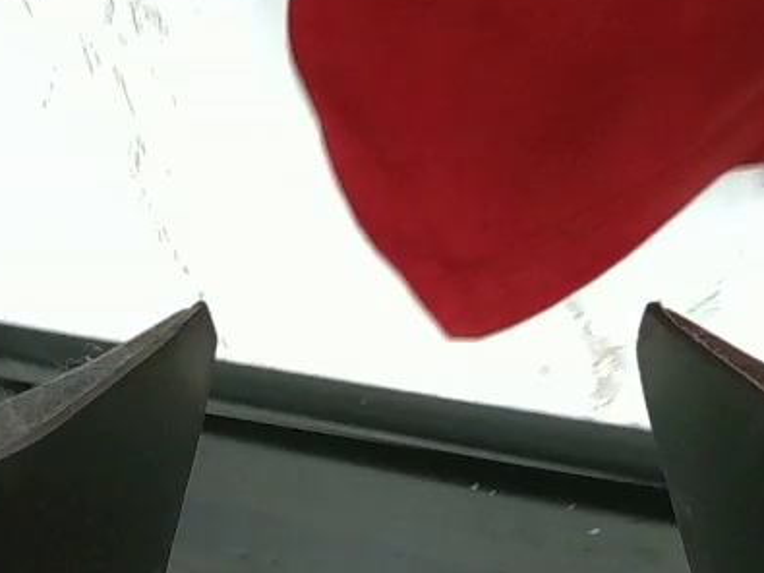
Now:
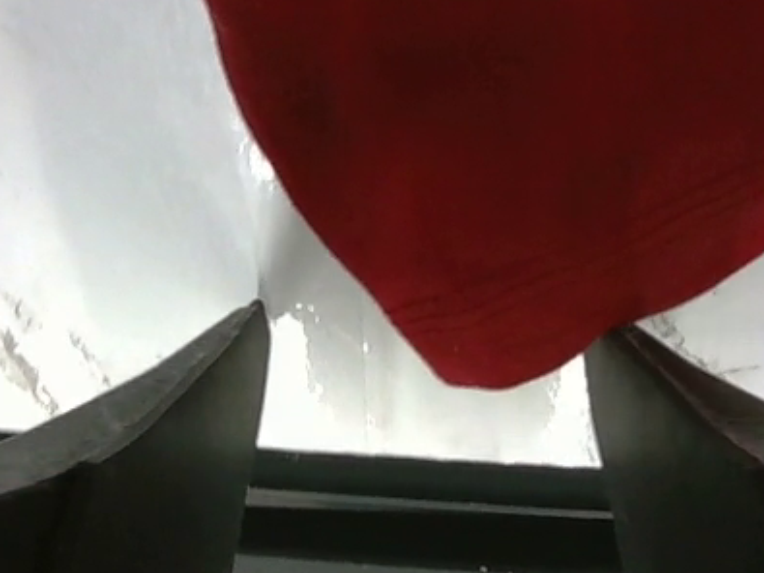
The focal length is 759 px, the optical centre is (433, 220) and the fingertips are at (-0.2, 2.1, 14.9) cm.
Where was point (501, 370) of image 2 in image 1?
[500, 322]
